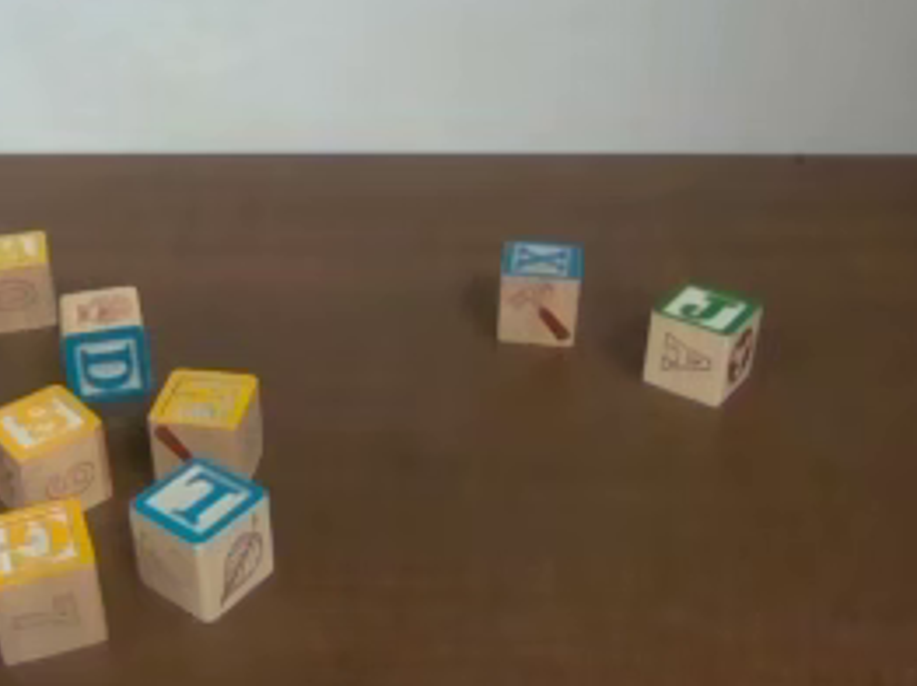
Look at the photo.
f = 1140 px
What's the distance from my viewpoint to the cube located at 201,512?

32.5 centimeters.

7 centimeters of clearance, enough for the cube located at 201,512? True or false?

True.

